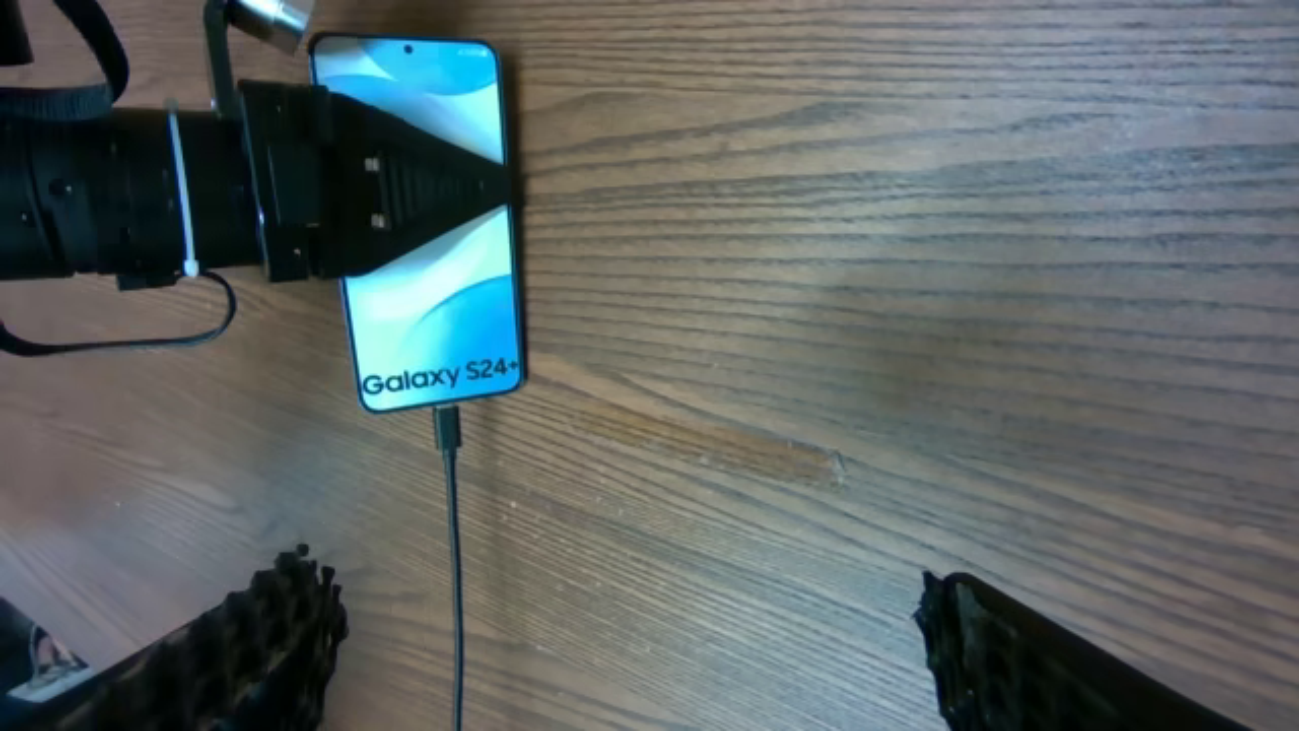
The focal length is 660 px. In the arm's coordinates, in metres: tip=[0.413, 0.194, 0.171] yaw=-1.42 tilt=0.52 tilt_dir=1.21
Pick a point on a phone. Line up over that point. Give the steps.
Phone: pixel (435, 317)
Spot straight below the gripper: (855, 376)
Gap right in the image ≈ -0.176 m
Gap up in the image ≈ 0.017 m
Image right, in the arm's axes = (cos(yaw), sin(yaw)) = (cos(-1.42), sin(-1.42)) = (0.150, -0.989)
Image up, in the arm's axes = (-sin(yaw), cos(yaw)) = (0.989, 0.150)
Move = gap right × image right + gap up × image up = -0.176 × (0.150, -0.989) + 0.017 × (0.989, 0.150) = (-0.010, 0.177) m
New position = tip + move = (0.413, 0.194) + (-0.010, 0.177) = (0.403, 0.371) m
Distance to move = √((-0.010)² + 0.177²) = 0.177 m
Lined up before moving (within 0.02 m)? 0.177 ≥ 0.02, so no
